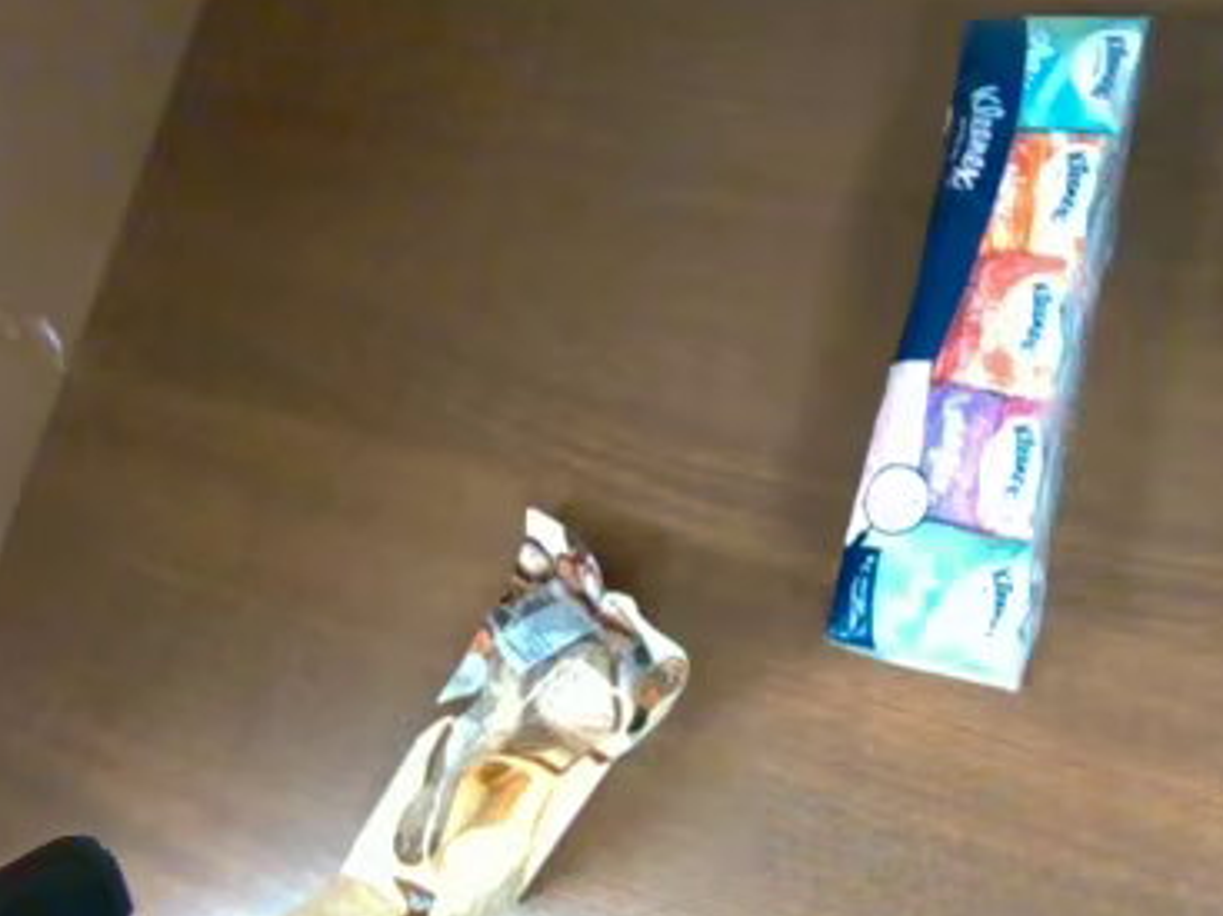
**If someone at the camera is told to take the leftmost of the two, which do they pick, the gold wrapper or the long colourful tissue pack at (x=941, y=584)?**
The gold wrapper.

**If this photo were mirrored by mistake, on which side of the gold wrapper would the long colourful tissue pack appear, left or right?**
Left.

